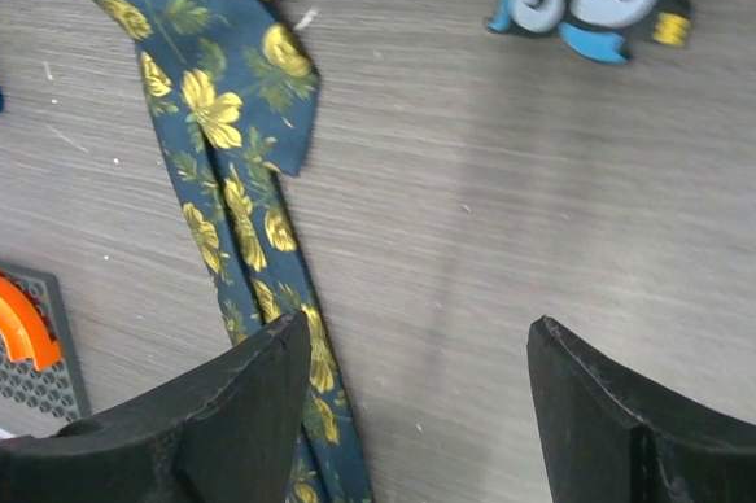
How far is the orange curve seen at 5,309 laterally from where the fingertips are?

11.7 in left.

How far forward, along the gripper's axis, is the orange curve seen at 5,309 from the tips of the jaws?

About 5.7 in.

